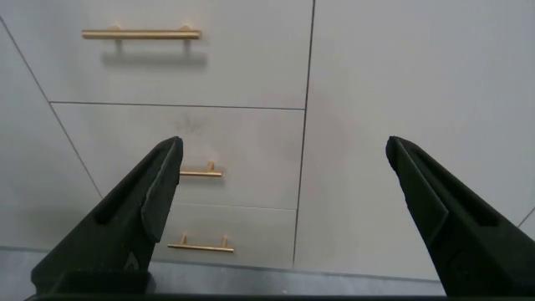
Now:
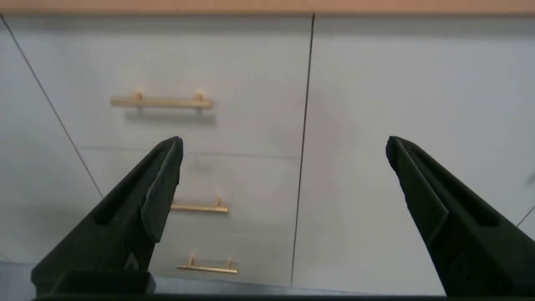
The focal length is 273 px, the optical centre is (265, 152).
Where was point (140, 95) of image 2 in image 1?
[117, 29]
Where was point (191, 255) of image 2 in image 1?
[184, 233]
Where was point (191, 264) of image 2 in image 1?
[184, 243]
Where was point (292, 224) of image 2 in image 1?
[295, 194]
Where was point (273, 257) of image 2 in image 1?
[274, 236]
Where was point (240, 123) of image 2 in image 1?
[235, 64]
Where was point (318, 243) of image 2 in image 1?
[323, 218]
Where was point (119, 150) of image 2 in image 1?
[99, 103]
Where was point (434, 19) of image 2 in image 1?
out of view
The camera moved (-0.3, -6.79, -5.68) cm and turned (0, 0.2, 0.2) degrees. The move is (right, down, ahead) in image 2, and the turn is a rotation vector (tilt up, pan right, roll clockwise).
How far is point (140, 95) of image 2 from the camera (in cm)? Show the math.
Match in image 1: (117, 29)
Lens distortion: small
Corrected for the turn = (117, 29) rotated by (0, -0.2, -0.2) degrees = (115, 29)
Shift in y = 29 − 95 = -66 px
Pixels from centre = 29 − 152 = -123 px
Depth = (focal length × move down − pixels from centre × move ahead) ÷ shift = (273 × (-6.79) − (-123) × (-5.68)) ÷ (-66) = (-1853.67 − 698.64) ÷ (-66) = -2552.31 ÷ (-66) = 38.7 cm
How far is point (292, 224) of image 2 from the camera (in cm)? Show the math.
Match in image 1: (295, 194)
Lens distortion: small
Corrected for the turn = (295, 194) rotated by (0, -0.2, -0.2) degrees = (294, 194)
Shift in y = 194 − 224 = -30 px
Pixels from centre = 194 − 152 = 42 px
Depth = (focal length × move down − pixels from centre × move ahead) ÷ shift = (273 × (-6.79) − 42 × (-5.68)) ÷ (-30) = (-1853.67 − (-238.56)) ÷ (-30) = -1615.11 ÷ (-30) = 53.8 cm
